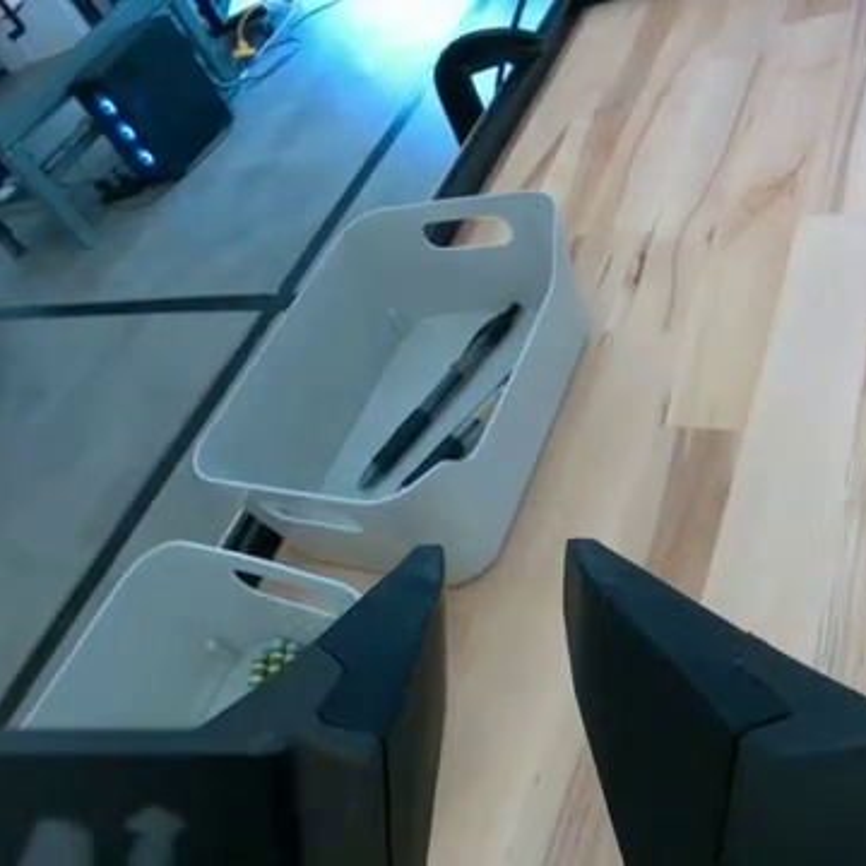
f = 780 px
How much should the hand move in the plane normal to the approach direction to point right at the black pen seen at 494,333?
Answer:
2.7cm right; 4.1cm down.
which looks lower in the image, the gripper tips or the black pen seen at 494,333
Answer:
The gripper tips.
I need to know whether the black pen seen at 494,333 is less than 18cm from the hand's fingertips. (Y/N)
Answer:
N.
